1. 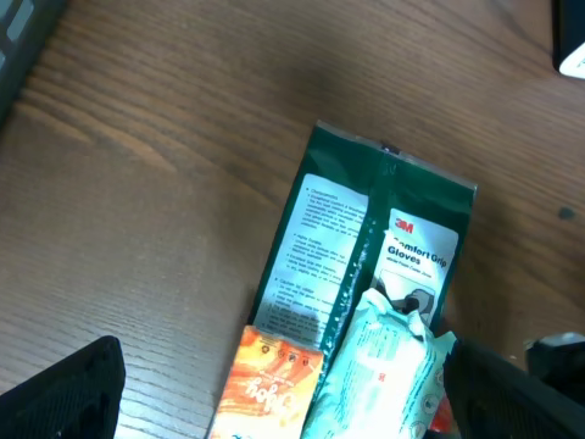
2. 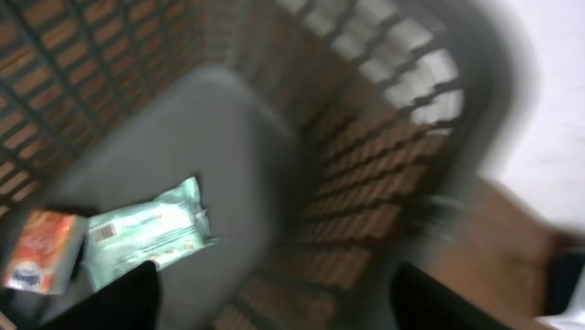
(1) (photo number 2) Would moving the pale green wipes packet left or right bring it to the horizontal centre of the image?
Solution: right
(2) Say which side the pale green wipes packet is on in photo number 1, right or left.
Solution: right
